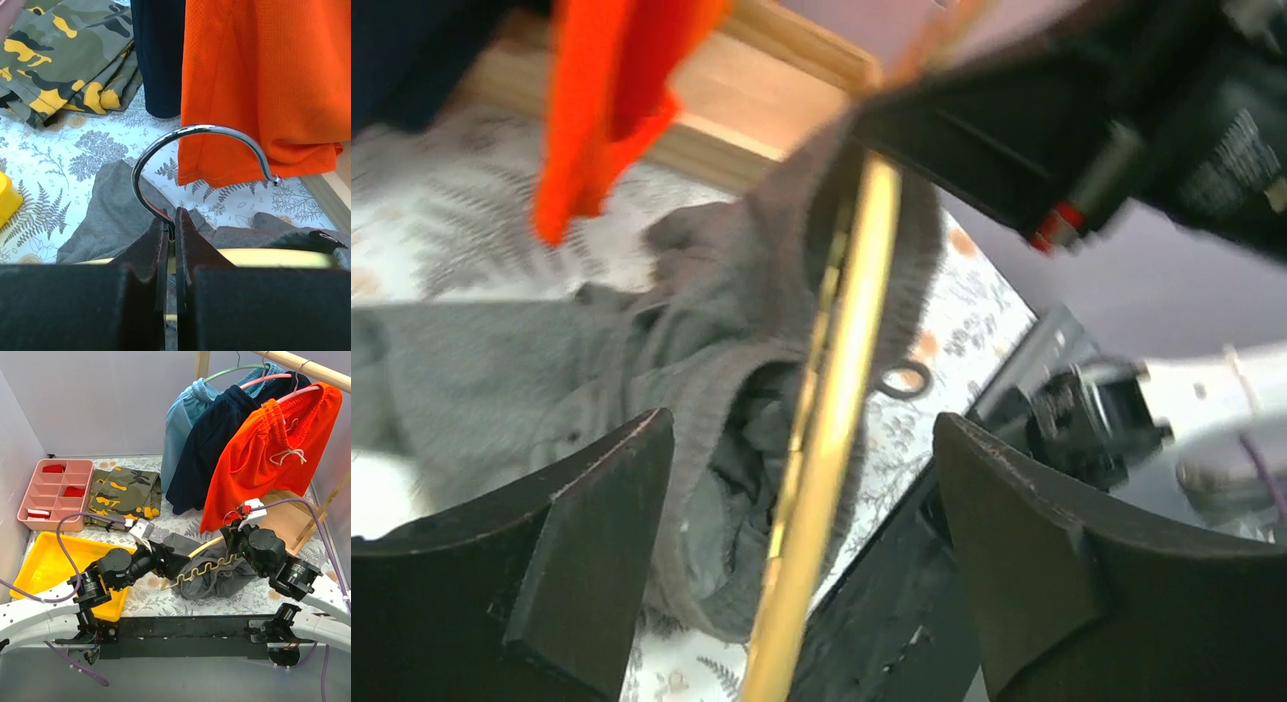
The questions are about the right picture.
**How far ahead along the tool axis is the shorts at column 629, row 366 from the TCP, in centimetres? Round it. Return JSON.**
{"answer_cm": 11}

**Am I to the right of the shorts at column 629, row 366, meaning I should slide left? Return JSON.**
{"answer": true}

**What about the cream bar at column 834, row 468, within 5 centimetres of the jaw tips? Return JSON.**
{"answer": true}

